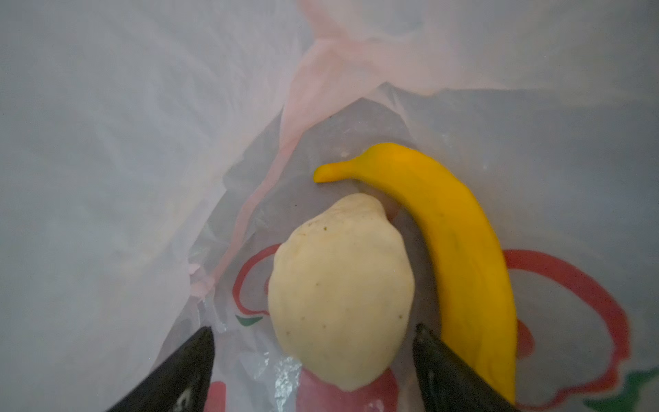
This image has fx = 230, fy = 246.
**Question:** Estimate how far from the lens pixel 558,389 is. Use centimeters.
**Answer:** Roughly 9.9 cm.

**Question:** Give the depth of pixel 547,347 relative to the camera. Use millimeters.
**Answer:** Roughly 103 mm.

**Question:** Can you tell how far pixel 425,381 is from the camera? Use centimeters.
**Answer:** Roughly 8.5 cm.

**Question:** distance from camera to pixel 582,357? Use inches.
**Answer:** Roughly 3.9 in.

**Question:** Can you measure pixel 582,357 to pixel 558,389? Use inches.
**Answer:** Roughly 0.6 in.

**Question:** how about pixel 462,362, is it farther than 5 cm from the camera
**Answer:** Yep.

